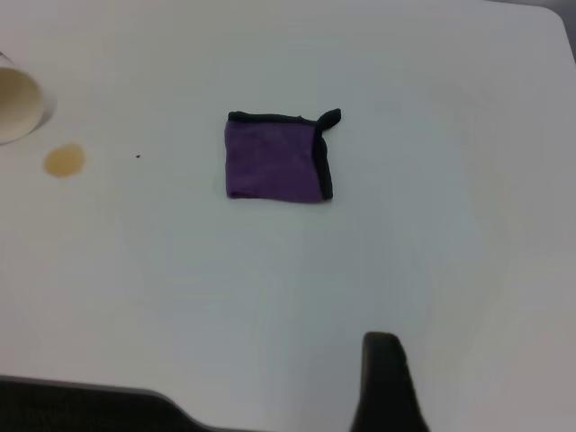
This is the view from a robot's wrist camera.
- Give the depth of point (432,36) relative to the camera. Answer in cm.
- approximately 72.0 centimeters
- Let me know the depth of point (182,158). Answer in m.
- approximately 0.593 meters
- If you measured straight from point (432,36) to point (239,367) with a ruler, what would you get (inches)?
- approximately 19.6 inches
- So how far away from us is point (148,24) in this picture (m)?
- approximately 0.703 meters
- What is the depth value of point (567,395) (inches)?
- approximately 18.8 inches
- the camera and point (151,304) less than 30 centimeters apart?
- no
